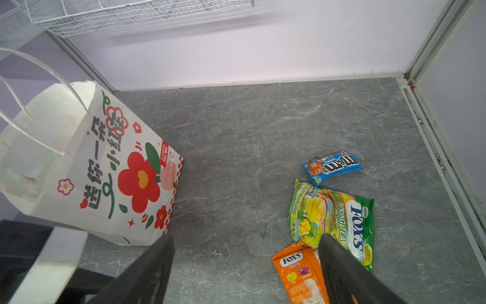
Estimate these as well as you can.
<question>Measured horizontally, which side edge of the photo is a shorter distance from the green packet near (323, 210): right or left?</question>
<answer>Right.</answer>
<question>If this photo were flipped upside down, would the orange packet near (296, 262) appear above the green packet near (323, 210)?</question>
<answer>Yes.</answer>
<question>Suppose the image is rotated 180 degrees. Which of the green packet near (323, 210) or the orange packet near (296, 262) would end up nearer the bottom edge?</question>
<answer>The green packet.</answer>
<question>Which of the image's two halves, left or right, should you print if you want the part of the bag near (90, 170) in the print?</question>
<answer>Left.</answer>
